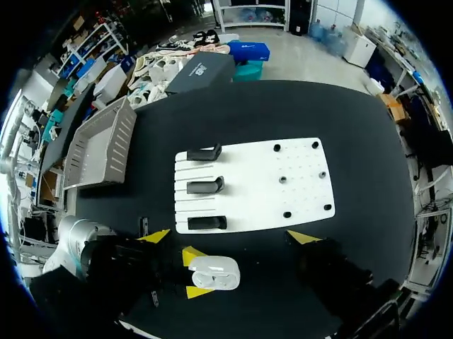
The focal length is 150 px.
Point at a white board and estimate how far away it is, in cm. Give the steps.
Pixel: (253, 200)
Edge pixels: (247, 143), (256, 229)
Apparent size = √((256 − 247)² + (229 − 143)²) = 86 px
Actual size ≈ 15.7 cm
Distance from the camera = focal length × actual size ÷ apparent size = 150 × 15.7 ÷ 86 = 27.4 cm
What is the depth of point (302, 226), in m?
0.234
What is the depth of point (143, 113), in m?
0.361
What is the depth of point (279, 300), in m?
0.203
